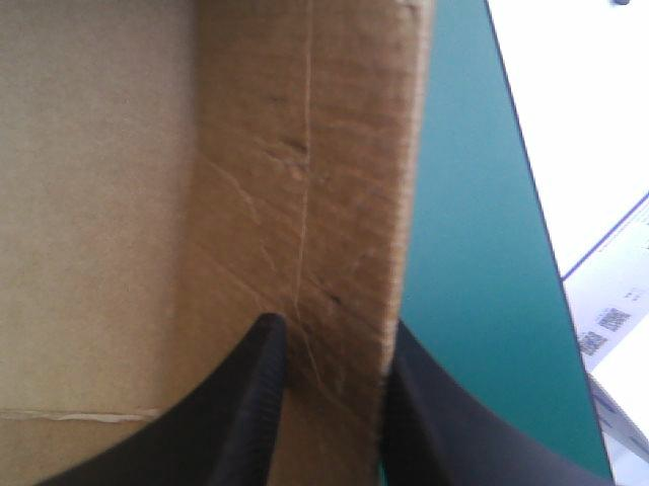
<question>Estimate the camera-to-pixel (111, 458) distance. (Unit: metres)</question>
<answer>0.064 meters</answer>
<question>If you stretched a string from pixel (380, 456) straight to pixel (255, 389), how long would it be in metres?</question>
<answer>0.039 meters</answer>
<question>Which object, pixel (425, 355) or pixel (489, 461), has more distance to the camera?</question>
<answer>Pixel (425, 355)</answer>
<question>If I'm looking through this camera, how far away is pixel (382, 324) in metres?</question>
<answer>0.103 meters</answer>
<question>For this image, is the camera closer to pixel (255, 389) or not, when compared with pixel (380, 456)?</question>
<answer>Yep</answer>
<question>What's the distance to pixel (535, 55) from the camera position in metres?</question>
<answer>0.270 meters</answer>
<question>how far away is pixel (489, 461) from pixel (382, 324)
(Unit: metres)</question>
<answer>0.040 meters</answer>
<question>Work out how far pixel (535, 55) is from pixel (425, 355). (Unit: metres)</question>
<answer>0.227 meters</answer>
